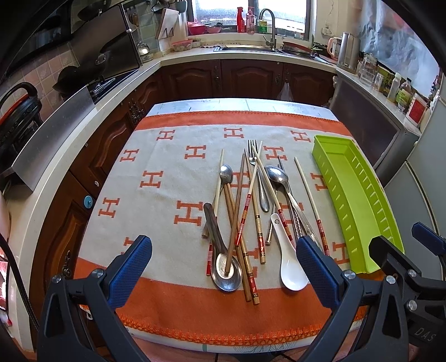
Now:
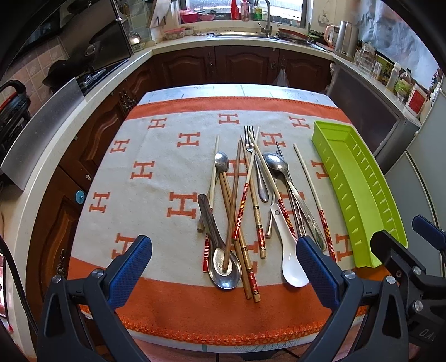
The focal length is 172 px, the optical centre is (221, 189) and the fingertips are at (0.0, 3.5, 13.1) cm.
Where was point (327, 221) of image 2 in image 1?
[325, 230]
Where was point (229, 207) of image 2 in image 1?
[232, 216]
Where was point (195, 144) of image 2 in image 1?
[202, 157]
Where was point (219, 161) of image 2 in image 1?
[223, 173]
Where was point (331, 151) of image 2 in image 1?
[329, 164]
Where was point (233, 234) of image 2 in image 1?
[235, 241]
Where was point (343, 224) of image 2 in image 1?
[340, 233]
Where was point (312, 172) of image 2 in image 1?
[312, 184]
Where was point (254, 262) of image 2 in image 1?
[254, 267]
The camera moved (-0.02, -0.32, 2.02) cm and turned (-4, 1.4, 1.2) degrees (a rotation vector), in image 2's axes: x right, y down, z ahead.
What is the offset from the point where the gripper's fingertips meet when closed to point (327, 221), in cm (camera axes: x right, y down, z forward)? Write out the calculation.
Same point in image 1: (325, 230)
Lens distortion: too large to triangulate
Depth by eye ≈ 23.6 cm
Right of the camera ≈ 17.1 cm
Down from the camera ≈ 5.2 cm
From the fingertips = (right, down, depth) − fingertips = (17.1, 5.2, 23.6) − (0.0, 3.5, 13.1) = (17.1, 1.7, 10.5) cm
Between the fingers? no
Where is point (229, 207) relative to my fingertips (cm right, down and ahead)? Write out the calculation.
Same point in image 1: (232, 216)
Lens distortion: small
With the camera's turn undone = (232, 216) rotated by (4, -1.4, -1.2) degrees = (228, 204)
Shift in y = 204 − 207 = -3 px, too small to triangulate
Depth by eye ≈ 25.4 cm
Right of the camera = (x − centre x) × depth / focal length = (229 − 221) × 25.4 / 172 = 1.2 cm
Down from the camera = (y − centre y) × depth / focal length = (207 − 189) × 25.4 / 172 = 2.7 cm
From the fingertips = (right, down, depth) − fingertips = (1.2, 2.7, 25.4) − (0.0, 3.5, 13.1) = (1.2, -0.8, 12.3) cm
Between the fingers? no
